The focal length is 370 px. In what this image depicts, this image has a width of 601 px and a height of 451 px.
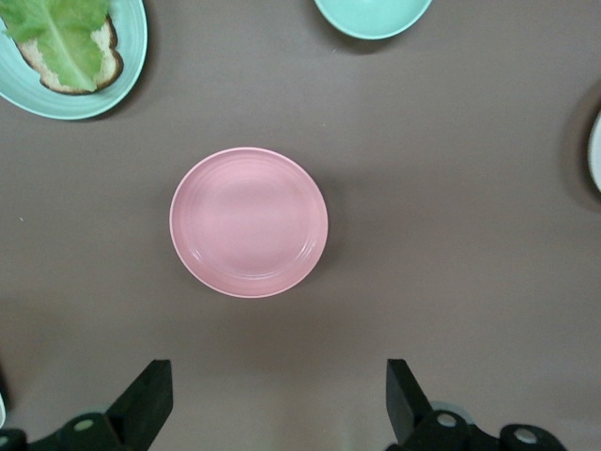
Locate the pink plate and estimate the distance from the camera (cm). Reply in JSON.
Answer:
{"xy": [249, 222], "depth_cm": 48.2}

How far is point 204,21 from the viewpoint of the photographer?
40.9cm

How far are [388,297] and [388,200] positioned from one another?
0.471 feet

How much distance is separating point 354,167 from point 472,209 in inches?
6.87

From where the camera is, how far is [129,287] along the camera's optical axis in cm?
50.2

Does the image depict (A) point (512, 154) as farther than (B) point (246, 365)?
No

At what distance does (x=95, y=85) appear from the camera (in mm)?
370

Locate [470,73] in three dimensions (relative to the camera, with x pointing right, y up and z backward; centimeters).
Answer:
(20.3, 19.0, -44.1)

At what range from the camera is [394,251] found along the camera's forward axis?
0.506m

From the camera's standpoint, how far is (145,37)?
0.389 meters

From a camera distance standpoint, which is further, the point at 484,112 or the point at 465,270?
the point at 465,270

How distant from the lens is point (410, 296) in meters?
0.528

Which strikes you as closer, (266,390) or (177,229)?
(177,229)

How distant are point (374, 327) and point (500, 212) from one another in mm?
241

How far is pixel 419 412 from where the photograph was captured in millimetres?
113

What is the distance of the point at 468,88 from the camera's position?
446mm

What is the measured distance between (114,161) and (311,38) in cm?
28.2

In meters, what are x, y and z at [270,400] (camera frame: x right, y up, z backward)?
(-0.051, -0.270, -0.571)
